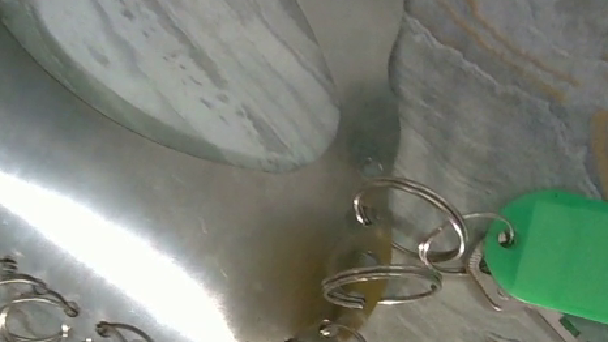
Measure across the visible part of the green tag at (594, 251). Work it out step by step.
Physical span ~ 2.2 cm
Edges: (579, 316), (607, 202)
Span in the image = sqrt((607 - 579)**2 + (316 - 202)**2) = 117 px
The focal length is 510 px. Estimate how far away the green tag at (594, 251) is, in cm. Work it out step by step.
Distance = focal length * physical span / span in the image = 510 * 2.2 / 117 = 9.6 cm
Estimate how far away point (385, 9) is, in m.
0.101
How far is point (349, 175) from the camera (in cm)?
10.8
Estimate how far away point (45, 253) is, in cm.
13.1
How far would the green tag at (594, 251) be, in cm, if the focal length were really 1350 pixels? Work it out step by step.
Distance = focal length * physical span / span in the image = 1350 * 2.2 / 117 = 25.4 cm
